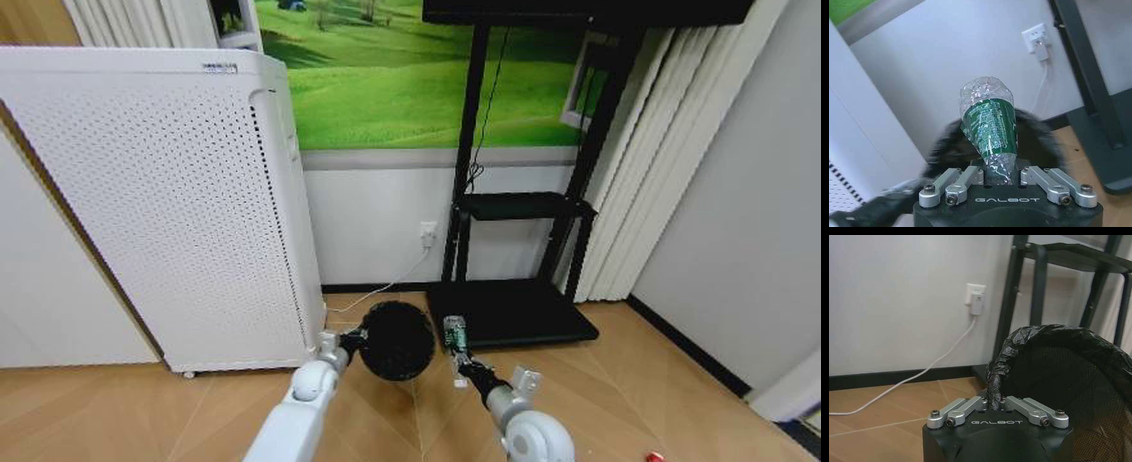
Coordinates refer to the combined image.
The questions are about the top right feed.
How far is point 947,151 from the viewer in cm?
40.1

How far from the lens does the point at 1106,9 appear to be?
0.787m

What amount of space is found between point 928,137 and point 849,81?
51.9cm

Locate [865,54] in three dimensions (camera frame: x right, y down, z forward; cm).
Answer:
(-48.0, -24.6, 98.9)

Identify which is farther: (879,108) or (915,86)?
(915,86)

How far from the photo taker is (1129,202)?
0.579m

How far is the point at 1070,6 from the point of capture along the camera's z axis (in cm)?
56.1

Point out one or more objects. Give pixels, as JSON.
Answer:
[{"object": "small green bottle", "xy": [989, 124]}]

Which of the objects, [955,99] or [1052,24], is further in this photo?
[955,99]

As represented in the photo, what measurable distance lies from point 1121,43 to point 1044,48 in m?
0.282

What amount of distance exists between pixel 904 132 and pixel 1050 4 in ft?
2.074

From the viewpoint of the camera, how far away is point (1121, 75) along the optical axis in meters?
0.875

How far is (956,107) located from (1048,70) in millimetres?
417

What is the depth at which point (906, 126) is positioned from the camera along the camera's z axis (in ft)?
3.675

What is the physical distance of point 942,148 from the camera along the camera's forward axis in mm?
394

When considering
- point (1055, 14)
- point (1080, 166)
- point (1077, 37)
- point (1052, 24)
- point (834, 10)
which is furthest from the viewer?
point (834, 10)

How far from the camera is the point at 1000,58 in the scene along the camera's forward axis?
0.918m

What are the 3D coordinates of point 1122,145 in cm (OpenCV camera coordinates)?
(38.7, 8.9, 62.5)
